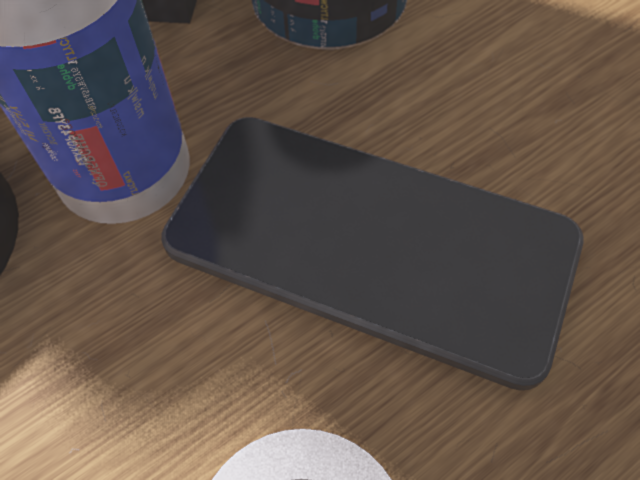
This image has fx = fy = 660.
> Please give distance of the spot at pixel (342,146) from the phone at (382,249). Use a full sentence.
In the real scene, the spot at pixel (342,146) and the phone at (382,249) are separated by 49 millimetres, point to point.
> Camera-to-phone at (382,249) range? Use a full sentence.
The distance from the camera to the phone at (382,249) is 238 millimetres.
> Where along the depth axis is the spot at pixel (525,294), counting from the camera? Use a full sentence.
The camera sees the spot at pixel (525,294) at a depth of 228 millimetres.
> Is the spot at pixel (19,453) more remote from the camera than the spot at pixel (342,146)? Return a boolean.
False
